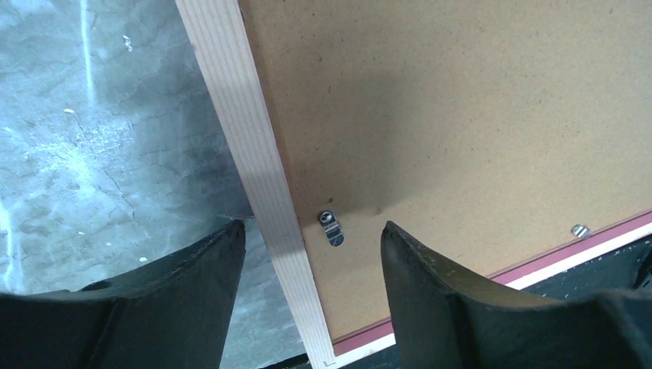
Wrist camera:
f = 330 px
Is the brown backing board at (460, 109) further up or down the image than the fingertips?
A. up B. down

A. up

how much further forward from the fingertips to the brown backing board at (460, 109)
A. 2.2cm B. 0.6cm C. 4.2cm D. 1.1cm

C. 4.2cm

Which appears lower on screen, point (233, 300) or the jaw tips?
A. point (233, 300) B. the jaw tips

A. point (233, 300)

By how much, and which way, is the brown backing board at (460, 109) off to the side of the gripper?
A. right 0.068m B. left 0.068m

A. right 0.068m

